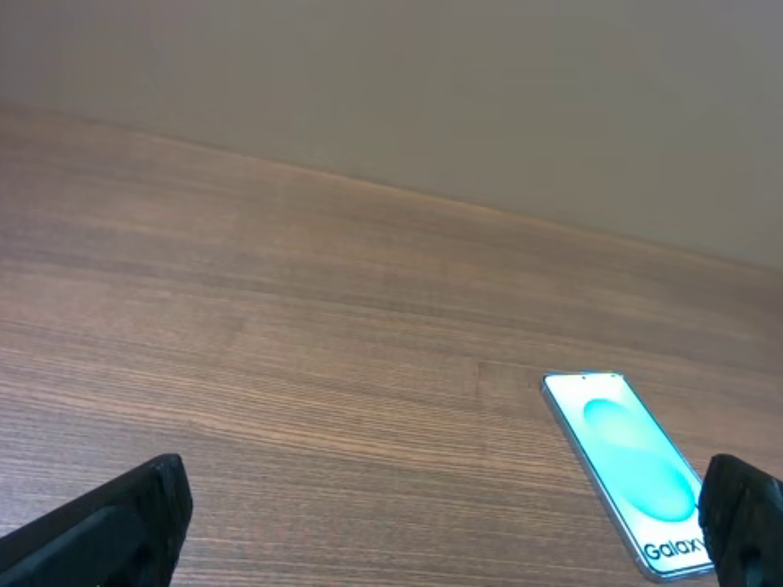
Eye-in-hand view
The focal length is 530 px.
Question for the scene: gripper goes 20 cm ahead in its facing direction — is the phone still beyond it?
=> no
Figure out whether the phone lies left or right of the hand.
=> right
